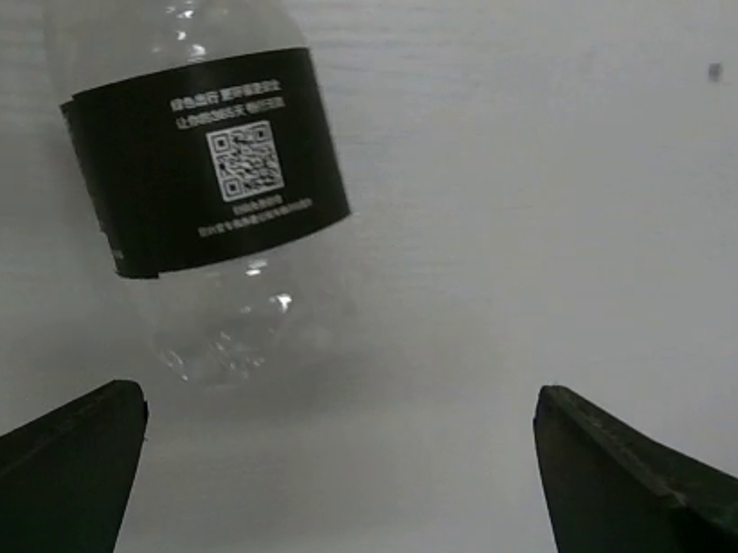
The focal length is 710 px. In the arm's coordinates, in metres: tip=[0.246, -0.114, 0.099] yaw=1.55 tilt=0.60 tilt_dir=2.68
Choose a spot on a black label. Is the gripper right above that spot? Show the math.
Black label: at (141, 179)
Going straight down, the gripper lands at: (304, 342)
Error right in the image: about -0.035 m
Error up in the image: about 0.043 m
Image right, in the arm's axes = (cos(yaw), sin(yaw)) = (cos(1.55), sin(1.55)) = (0.021, 1.000)
Image up, in the arm's axes = (-sin(yaw), cos(yaw)) = (-1.000, 0.021)
Move = error right * image right + error up * image up = -0.035 * (0.021, 1.000) + 0.043 * (-1.000, 0.021) = (-0.044, -0.034) m
New position = tip + move = (0.246, -0.114) + (-0.044, -0.034) = (0.202, -0.148) m
Length of the move = sqrt((-0.044)^2 + (-0.034)^2) = 0.056 m
Lined up (within 0.02 m)? 0.056 >= 0.02, so no
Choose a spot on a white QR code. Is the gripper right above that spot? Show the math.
White QR code: at (243, 164)
Going straight down, the gripper lands at: (304, 342)
Error right in the image: about -0.013 m
Error up in the image: about 0.046 m
Image right, in the arm's axes = (cos(yaw), sin(yaw)) = (cos(1.55), sin(1.55)) = (0.021, 1.000)
Image up, in the arm's axes = (-sin(yaw), cos(yaw)) = (-1.000, 0.021)
Move = error right * image right + error up * image up = -0.013 * (0.021, 1.000) + 0.046 * (-1.000, 0.021) = (-0.046, -0.012) m
New position = tip + move = (0.246, -0.114) + (-0.046, -0.012) = (0.200, -0.126) m
Length of the move = sqrt((-0.046)^2 + (-0.012)^2) = 0.048 m
Lined up (within 0.02 m)? 0.048 >= 0.02, so no
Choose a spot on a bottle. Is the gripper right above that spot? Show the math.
Bottle: at (186, 62)
Going straight down, the gripper lands at: (304, 342)
Error right in the image: about -0.023 m
Error up in the image: about 0.068 m
Image right, in the arm's axes = (cos(yaw), sin(yaw)) = (cos(1.55), sin(1.55)) = (0.021, 1.000)
Image up, in the arm's axes = (-sin(yaw), cos(yaw)) = (-1.000, 0.021)
Move = error right * image right + error up * image up = -0.023 * (0.021, 1.000) + 0.068 * (-1.000, 0.021) = (-0.068, -0.022) m
New position = tip + move = (0.246, -0.114) + (-0.068, -0.022) = (0.178, -0.136) m
Length of the move = sqrt((-0.068)^2 + (-0.022)^2) = 0.071 m
Lined up (within 0.02 m)? 0.071 >= 0.02, so no
